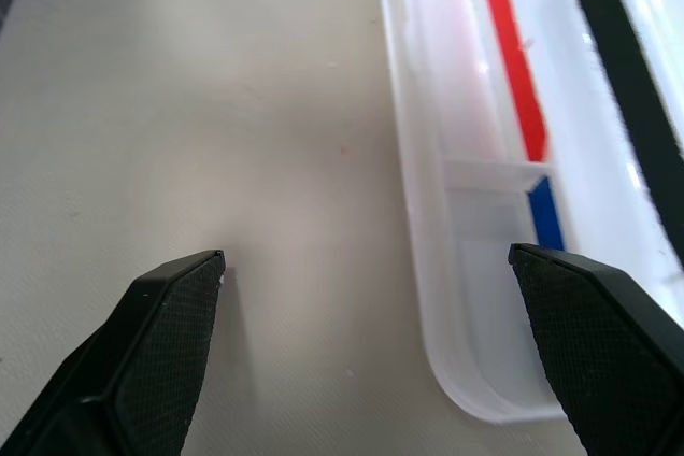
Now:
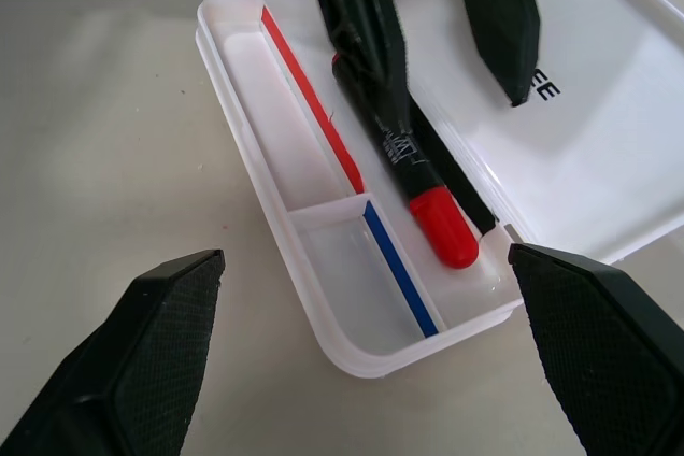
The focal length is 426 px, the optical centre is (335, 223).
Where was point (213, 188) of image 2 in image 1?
[341, 97]
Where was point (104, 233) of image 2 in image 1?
[195, 112]
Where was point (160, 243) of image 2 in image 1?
[258, 146]
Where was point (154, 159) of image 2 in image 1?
[279, 38]
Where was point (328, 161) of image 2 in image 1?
[497, 106]
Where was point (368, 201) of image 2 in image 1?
[545, 176]
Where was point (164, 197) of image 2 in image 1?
[278, 89]
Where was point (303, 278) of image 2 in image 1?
[437, 254]
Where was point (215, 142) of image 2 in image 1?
[359, 39]
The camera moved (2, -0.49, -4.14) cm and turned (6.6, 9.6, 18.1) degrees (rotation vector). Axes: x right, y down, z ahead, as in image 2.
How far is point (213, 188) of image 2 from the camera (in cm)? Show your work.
In image 1: (341, 97)
Lens distortion: small
Corrected for the turn = (341, 97) rotated by (-6.6, -9.6, -18.1) degrees = (239, 162)
Parallax in x = 239 - 213 = 26 px
Pixels from centre = 239 - 335 = -96 px
Depth = (focal length * move right - pixels from centre * move ahead) / parallax = (426 * 2 - (-96) * (-4.14)) / 26 = (852 - 397.44) / 26 = 454.56 / 26 = 17.5 cm
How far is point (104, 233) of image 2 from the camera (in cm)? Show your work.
In image 1: (195, 112)
Lens distortion: small
Corrected for the turn = (195, 112) rotated by (-6.6, -9.6, -18.1) degrees = (93, 219)
Parallax in y = 219 - 233 = -14 px
Pixels from centre = 219 - 223 = -4 px
Depth = (focal length * move down - pixels from centre * move ahead) / parallax = (426 * (-0.49) - (-4) * (-4.14)) / (-14) = (-208.74 - 16.56) / (-14) = -225.3 / (-14) = 16.1 cm
